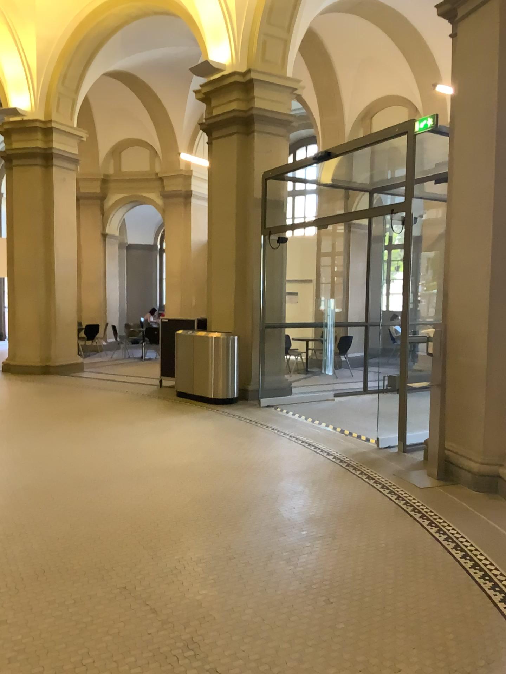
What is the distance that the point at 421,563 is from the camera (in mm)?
3252

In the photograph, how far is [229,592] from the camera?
114 inches

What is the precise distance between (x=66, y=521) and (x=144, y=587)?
1.06 m

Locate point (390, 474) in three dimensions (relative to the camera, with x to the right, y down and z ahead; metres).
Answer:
(1.19, 1.24, 4.83)

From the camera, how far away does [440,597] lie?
114 inches

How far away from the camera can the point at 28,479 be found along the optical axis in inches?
178

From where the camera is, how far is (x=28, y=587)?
293 centimetres

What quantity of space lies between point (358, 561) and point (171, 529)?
3.96 feet

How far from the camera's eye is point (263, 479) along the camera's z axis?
4.65 metres

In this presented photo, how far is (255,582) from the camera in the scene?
3.00 meters

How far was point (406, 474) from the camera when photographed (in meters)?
4.84

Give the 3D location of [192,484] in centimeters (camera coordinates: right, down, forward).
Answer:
(-48, 124, 449)

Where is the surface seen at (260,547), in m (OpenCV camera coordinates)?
(0.05, 1.32, 3.41)

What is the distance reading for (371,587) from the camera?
9.78ft
